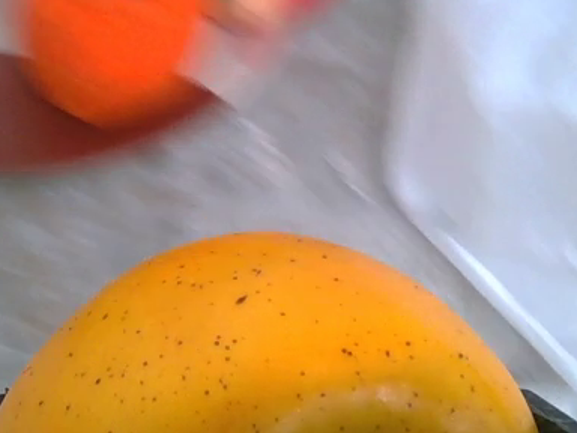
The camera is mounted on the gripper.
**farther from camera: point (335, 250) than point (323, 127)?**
no

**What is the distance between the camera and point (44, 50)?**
0.173 m from the camera.

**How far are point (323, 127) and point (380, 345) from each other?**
Around 0.189 m, point to point.

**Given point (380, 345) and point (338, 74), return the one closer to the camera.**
point (380, 345)

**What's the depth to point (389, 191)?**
I'd estimate 0.254 m.

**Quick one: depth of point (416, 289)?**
0.082 m from the camera.

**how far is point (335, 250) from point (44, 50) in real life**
approx 0.133 m

